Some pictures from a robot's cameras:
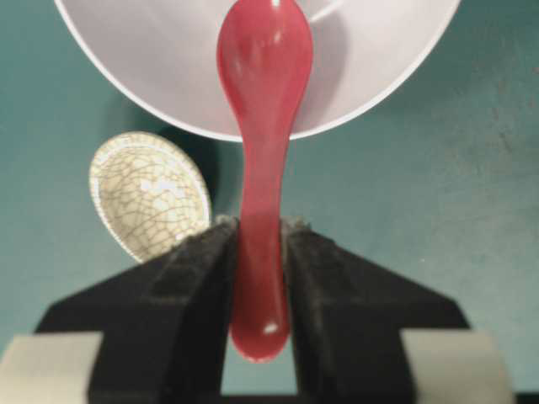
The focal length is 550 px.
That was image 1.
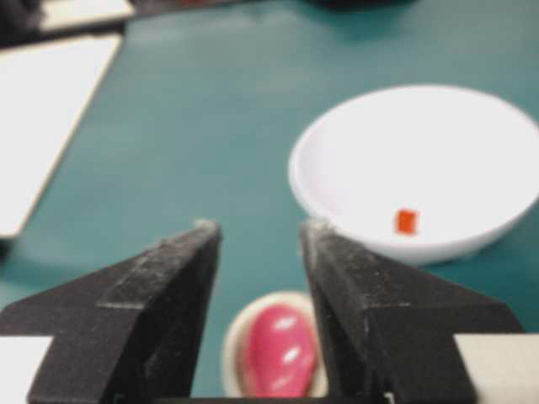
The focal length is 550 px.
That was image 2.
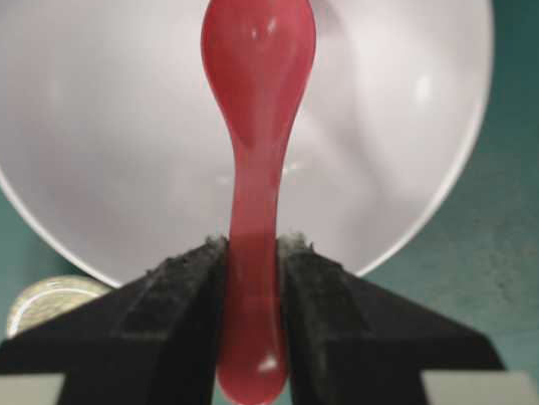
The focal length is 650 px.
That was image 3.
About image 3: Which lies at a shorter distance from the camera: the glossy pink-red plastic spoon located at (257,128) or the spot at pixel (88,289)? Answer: The glossy pink-red plastic spoon located at (257,128) is closest.
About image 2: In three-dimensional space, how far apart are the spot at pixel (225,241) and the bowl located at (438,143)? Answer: Somewhere around 177 mm.
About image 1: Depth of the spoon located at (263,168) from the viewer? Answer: Close to 168 mm.
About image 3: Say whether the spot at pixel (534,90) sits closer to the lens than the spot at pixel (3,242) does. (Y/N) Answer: Y
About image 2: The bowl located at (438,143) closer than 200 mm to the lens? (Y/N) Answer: N
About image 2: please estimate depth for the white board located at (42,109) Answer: About 631 mm from the camera.
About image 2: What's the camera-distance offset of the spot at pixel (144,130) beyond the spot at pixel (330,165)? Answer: It's 165 mm farther away.
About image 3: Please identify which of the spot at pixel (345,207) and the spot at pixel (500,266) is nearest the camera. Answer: The spot at pixel (345,207) is in front.
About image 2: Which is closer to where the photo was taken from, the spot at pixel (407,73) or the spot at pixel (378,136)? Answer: The spot at pixel (378,136) is nearer.
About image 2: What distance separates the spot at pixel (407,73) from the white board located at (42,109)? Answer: Roughly 408 mm in a straight line.
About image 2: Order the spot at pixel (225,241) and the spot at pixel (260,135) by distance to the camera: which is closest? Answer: That's the spot at pixel (225,241).
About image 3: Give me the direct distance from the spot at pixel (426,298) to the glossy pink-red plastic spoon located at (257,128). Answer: My estimate is 139 mm.
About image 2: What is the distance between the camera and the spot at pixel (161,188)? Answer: About 477 mm.
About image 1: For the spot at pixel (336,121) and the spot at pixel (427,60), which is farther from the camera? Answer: The spot at pixel (427,60) is farther.
